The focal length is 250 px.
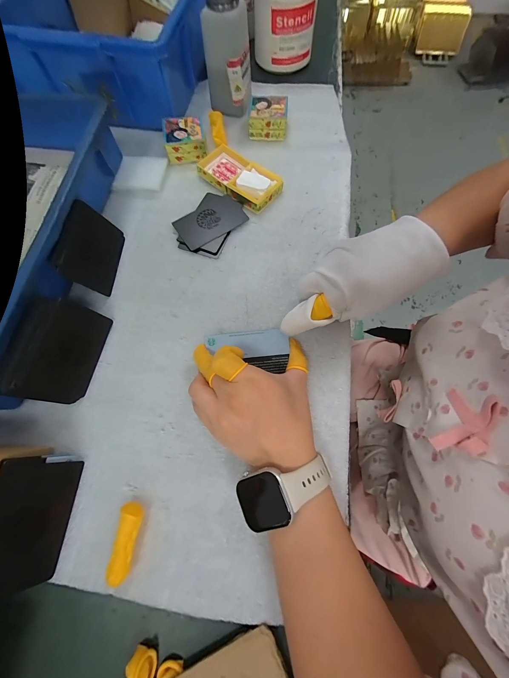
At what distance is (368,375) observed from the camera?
16.13 inches

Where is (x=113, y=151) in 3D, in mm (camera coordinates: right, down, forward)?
(-182, -242, 324)

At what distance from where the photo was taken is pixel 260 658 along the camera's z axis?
18.0 centimetres

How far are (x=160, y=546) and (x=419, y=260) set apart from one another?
32.5 centimetres

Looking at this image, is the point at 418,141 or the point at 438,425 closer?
the point at 438,425

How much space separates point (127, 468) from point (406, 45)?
2.633 m

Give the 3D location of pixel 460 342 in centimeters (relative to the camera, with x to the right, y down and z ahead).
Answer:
(16.9, 0.3, 20.6)

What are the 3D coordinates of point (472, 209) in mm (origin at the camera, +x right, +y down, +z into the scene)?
(206, -123, 237)

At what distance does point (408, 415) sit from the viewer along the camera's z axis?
23.5 cm

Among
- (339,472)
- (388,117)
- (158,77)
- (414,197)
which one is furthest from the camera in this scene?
(388,117)

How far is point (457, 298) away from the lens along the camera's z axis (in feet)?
1.487

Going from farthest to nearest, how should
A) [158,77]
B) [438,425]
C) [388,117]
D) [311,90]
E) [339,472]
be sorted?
[388,117]
[311,90]
[158,77]
[339,472]
[438,425]

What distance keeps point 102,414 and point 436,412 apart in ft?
0.959

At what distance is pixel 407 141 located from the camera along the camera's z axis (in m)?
1.449

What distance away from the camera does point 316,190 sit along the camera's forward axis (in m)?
0.334

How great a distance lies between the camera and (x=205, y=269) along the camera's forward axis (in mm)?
296

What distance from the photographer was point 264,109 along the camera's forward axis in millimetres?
353

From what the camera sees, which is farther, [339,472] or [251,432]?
[339,472]

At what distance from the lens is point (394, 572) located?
0.352 m

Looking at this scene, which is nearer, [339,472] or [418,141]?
[339,472]

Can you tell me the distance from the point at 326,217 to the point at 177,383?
27.2 cm

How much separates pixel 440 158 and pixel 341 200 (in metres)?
1.613

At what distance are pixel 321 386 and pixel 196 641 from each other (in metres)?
0.216
